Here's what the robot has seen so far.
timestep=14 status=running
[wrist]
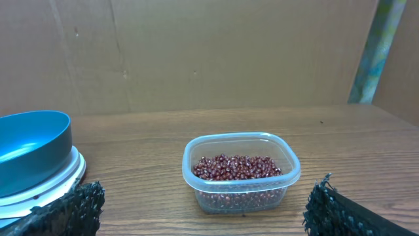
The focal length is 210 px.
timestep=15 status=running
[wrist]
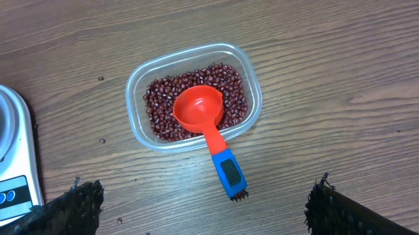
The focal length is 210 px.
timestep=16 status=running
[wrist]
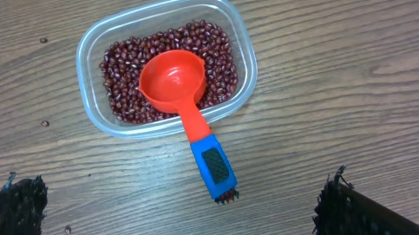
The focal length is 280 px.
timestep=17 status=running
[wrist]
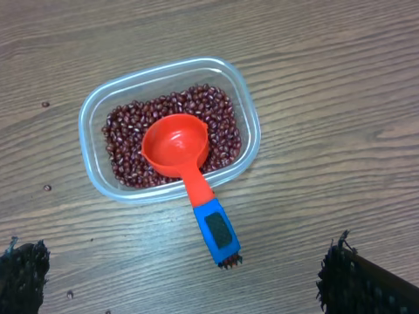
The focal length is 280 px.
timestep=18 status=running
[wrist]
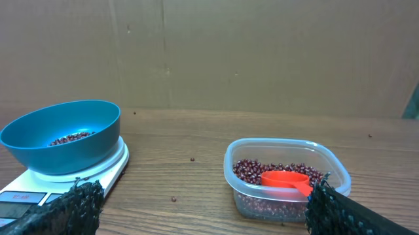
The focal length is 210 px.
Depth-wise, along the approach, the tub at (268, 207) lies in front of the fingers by 127 millimeters.
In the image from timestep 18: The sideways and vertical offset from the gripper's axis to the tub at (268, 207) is 77 millimeters right and 148 millimeters down.
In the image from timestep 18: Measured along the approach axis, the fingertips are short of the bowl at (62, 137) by 276 millimeters.
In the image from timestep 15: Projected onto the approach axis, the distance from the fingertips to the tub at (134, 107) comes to 170 millimeters.
